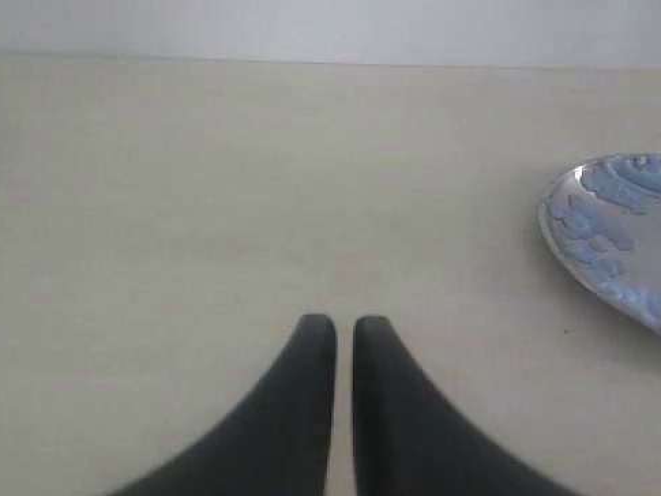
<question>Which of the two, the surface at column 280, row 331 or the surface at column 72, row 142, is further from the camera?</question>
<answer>the surface at column 72, row 142</answer>
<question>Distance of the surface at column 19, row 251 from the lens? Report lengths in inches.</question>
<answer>16.6 inches</answer>
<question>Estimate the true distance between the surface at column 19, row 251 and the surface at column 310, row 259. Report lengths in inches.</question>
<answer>7.0 inches</answer>
